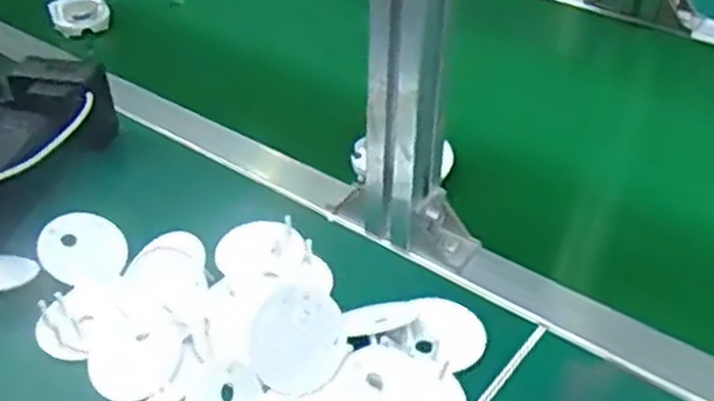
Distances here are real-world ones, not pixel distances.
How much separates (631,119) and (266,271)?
0.54 m

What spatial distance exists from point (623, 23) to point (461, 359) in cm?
50.9

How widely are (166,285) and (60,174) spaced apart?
0.16 meters

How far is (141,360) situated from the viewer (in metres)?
0.51

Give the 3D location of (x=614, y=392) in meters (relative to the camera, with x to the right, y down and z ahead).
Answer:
(0.155, 0.116, 0.527)

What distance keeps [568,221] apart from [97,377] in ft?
2.13

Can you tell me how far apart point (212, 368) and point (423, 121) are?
0.20m

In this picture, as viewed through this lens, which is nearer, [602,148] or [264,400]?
[264,400]

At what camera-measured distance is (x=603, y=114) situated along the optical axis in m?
0.95

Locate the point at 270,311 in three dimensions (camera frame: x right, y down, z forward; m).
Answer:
(-0.049, 0.063, 0.477)

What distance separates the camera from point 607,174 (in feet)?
3.24

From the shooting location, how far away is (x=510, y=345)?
544mm

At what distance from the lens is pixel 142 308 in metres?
0.54

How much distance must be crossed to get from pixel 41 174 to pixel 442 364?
1.080 feet

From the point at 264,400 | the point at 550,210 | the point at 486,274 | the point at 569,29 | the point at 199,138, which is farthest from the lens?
the point at 550,210

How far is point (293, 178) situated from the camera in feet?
2.57

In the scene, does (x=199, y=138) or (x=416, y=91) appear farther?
(x=199, y=138)

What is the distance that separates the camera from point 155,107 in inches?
27.85

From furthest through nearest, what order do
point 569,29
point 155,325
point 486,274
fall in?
1. point 569,29
2. point 486,274
3. point 155,325

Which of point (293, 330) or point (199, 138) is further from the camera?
point (199, 138)

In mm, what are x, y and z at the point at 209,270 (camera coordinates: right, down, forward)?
(-97, 46, 551)

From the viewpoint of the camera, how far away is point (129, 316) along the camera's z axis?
53.3cm

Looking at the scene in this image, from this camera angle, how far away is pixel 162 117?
2.326 ft
